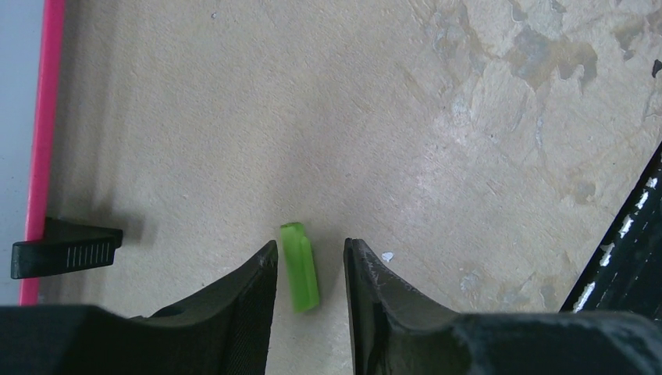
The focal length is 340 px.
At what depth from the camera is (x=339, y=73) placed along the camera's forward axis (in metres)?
0.158

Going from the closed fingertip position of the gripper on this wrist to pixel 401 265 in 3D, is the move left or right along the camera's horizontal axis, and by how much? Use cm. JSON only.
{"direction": "right", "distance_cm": 4.0}

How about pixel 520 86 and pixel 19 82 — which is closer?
pixel 19 82

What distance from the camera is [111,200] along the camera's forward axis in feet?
0.500

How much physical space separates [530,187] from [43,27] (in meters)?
0.218

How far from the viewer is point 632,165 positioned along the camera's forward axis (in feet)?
0.570

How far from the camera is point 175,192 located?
0.155 meters

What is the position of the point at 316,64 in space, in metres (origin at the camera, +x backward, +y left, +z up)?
(-0.157, 0.009, 0.059)

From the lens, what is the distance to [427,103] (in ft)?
0.533

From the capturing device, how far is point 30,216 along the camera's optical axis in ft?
0.411

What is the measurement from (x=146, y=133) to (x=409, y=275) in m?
0.142

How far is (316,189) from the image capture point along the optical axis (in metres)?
0.161

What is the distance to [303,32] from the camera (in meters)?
0.155

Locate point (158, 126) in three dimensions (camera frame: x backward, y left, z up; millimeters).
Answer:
(-152, 81, 30)

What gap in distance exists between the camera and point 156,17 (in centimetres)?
14.9

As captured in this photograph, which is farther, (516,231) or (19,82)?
(516,231)

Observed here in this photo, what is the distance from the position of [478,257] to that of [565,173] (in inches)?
2.47

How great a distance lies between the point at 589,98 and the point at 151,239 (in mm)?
227

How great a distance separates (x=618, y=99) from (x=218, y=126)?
0.201m

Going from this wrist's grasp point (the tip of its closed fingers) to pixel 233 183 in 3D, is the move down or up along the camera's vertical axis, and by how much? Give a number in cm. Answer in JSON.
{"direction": "up", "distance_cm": 2.9}

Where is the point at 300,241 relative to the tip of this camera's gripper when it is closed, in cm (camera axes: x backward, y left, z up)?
(-0.9, 0.9, 0.1)

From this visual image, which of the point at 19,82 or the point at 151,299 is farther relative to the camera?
the point at 151,299

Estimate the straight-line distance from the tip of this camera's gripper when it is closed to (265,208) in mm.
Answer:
32

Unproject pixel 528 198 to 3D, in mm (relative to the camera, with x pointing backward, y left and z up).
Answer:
(-170, -98, -4)

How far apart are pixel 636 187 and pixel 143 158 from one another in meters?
0.248
